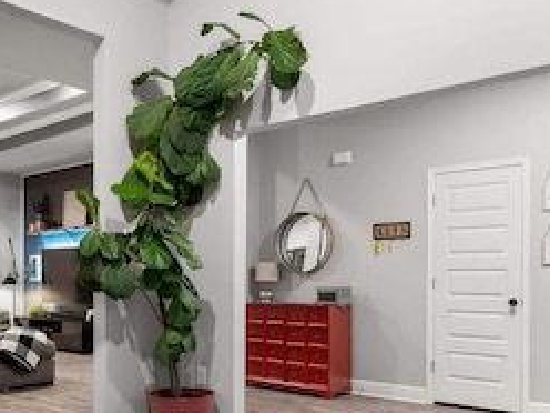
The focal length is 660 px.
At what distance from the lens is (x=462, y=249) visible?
5786 mm

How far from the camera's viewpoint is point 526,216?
5.50m

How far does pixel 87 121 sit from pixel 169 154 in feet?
12.8

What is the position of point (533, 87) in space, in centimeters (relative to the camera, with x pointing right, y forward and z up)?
(192, 555, 86)

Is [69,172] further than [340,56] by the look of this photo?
Yes

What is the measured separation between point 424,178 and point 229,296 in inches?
104

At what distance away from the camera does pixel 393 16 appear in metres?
3.52

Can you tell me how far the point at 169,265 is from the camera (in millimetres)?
3785

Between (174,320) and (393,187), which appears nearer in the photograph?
(174,320)

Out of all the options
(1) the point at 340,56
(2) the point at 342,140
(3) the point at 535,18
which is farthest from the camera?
(2) the point at 342,140

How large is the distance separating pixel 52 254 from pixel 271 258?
4.44 m

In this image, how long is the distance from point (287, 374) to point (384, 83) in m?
3.42

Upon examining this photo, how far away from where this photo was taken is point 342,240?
6.49 meters

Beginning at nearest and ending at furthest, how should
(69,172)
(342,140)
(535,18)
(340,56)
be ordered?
1. (535,18)
2. (340,56)
3. (342,140)
4. (69,172)

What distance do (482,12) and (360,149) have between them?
324 cm

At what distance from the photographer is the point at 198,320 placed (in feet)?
13.5

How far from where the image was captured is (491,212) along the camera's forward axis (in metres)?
5.68

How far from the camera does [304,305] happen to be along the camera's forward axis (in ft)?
20.0

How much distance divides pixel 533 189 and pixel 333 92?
2.51 metres

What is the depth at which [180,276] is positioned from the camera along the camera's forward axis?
153 inches

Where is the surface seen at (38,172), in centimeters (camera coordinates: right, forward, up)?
(-381, 1023, 55)

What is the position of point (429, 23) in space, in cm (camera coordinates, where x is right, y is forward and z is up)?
(70, 340, 84)

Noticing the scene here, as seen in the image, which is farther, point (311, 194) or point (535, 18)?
point (311, 194)
